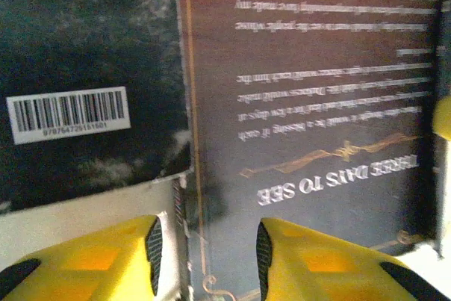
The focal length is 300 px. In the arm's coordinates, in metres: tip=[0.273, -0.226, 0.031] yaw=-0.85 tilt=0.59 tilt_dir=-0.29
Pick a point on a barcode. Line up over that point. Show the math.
Barcode: at (40, 117)
Where the gripper would land: (200, 222)
Offset right in the image ~ -0.044 m
Offset up in the image ~ 0.040 m
Image right, in the arm's axes = (cos(yaw), sin(yaw)) = (cos(-0.85), sin(-0.85)) = (0.660, -0.751)
Image up, in the arm's axes = (-sin(yaw), cos(yaw)) = (0.751, 0.660)
Move = offset right * image right + offset up * image up = -0.044 * (0.660, -0.751) + 0.040 * (0.751, 0.660) = (0.001, 0.059) m
New position = tip + move = (0.273, -0.226) + (0.001, 0.059) = (0.274, -0.167) m
Length of the move = sqrt(0.001**2 + 0.059**2) = 0.059 m
Already lined up (within 0.02 m)? 0.059 >= 0.02, so no
